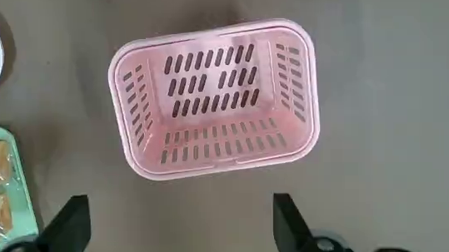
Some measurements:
the depth at the small pink basket?

It's about 59.2 centimeters away.

In the real world, how wide is the small pink basket?

27.3 centimeters or so.

